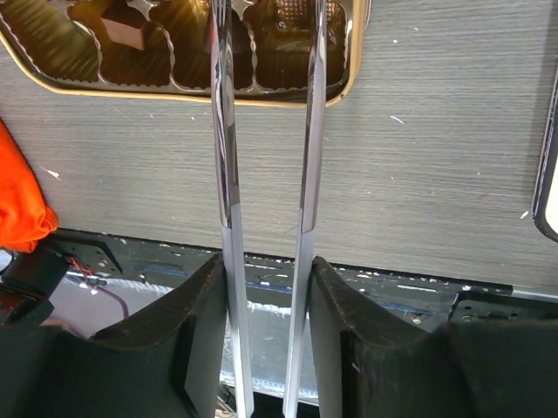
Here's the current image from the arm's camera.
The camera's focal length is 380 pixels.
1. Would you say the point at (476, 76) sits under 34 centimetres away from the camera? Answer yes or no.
yes
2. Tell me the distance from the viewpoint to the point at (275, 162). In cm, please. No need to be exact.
29 centimetres
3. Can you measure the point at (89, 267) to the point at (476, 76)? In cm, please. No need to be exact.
52 centimetres
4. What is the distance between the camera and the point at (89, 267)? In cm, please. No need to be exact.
53 centimetres
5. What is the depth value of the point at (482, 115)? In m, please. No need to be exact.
0.22 metres
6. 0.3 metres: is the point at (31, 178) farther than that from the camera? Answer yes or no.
yes
